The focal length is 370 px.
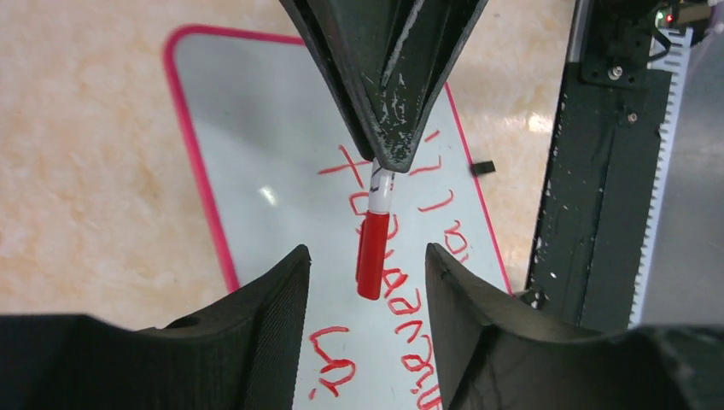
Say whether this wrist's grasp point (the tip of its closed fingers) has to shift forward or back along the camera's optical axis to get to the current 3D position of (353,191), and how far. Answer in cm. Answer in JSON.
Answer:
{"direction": "forward", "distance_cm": 12.3}

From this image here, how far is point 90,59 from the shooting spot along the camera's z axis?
1.394ft

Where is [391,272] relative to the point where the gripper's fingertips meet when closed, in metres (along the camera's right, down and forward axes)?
(0.018, 0.032, 0.130)

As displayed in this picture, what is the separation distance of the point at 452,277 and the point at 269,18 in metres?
0.417

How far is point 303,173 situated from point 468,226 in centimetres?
18.7

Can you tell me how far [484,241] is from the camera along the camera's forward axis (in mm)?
375

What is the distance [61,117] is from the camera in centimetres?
42.6

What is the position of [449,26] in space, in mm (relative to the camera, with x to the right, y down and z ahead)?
(30, -67, 137)

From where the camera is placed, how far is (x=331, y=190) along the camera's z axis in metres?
0.259

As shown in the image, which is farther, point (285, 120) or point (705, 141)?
point (705, 141)

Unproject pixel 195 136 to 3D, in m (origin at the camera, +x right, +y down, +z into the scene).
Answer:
(-0.096, -0.038, 0.203)

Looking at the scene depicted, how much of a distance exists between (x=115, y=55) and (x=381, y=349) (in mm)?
442

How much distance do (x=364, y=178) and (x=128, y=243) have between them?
1.043 ft

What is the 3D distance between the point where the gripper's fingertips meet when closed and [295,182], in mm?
108

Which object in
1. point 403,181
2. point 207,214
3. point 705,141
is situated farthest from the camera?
point 705,141

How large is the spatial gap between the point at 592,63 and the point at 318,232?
0.374m

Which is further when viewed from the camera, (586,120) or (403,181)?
(586,120)

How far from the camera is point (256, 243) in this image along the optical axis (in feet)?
0.700

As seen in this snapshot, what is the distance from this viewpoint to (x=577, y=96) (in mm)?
416

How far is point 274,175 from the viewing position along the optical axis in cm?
23.1

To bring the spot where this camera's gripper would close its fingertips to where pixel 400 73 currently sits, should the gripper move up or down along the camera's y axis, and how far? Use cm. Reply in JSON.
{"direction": "up", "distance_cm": 6.8}

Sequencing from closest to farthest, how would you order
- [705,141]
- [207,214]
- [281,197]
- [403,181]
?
[207,214] → [281,197] → [403,181] → [705,141]

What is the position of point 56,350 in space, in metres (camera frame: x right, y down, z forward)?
(-0.027, 0.013, 0.032)

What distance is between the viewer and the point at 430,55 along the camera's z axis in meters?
0.141

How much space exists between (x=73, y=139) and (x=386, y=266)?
0.406m

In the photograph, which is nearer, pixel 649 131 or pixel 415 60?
pixel 415 60

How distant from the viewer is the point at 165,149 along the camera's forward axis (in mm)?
424
